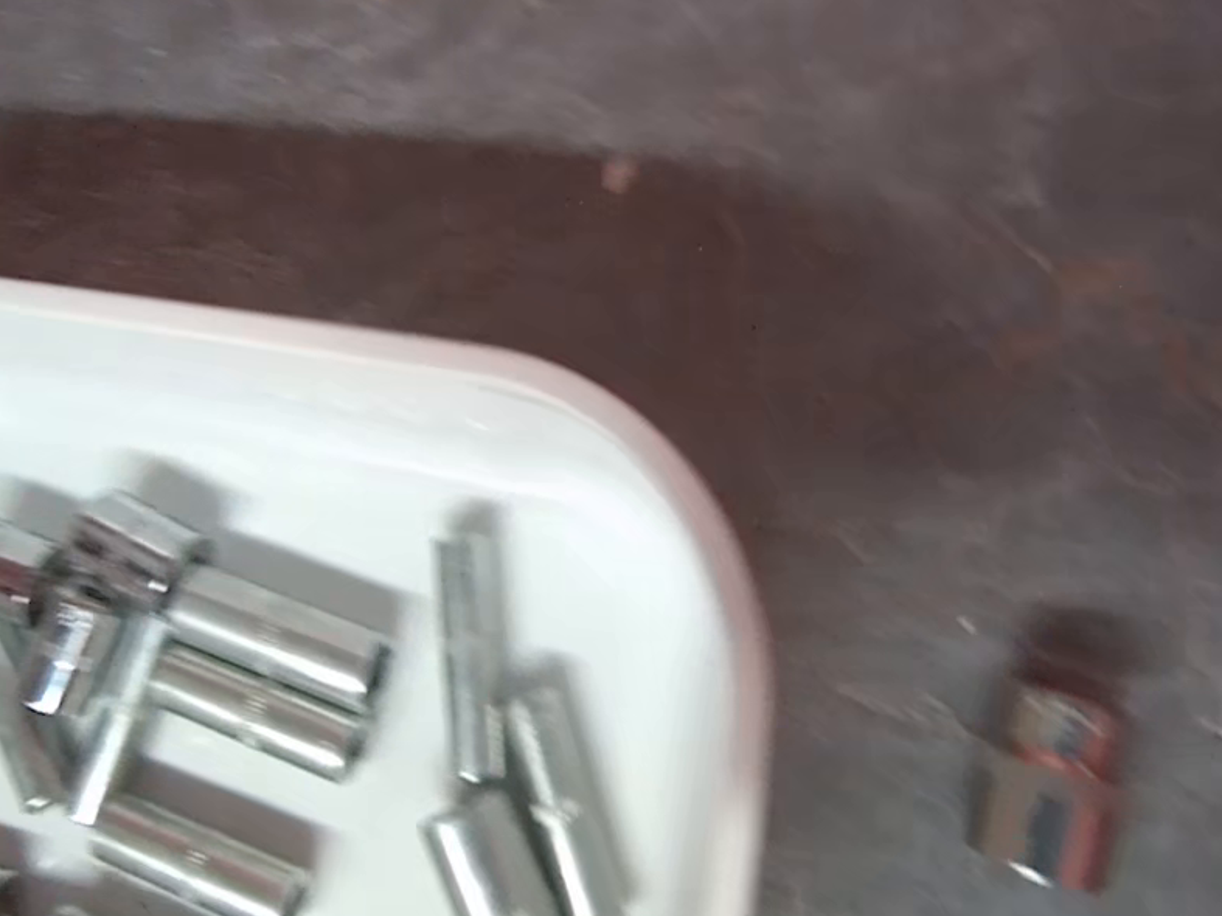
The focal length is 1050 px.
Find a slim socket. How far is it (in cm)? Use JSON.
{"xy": [148, 845], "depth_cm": 23.3}
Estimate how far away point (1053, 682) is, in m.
0.198
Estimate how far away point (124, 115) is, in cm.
26.4
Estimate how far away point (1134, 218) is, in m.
0.201
